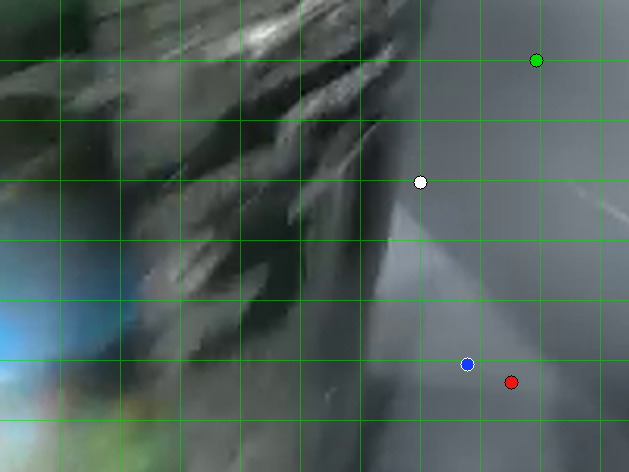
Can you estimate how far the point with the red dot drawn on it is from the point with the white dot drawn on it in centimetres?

6.3

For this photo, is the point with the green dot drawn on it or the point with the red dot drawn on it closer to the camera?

point with the red dot drawn on it

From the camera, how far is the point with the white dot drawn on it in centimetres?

26.8

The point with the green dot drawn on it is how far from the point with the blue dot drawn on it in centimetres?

11.5

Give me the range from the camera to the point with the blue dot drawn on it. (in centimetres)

22.9

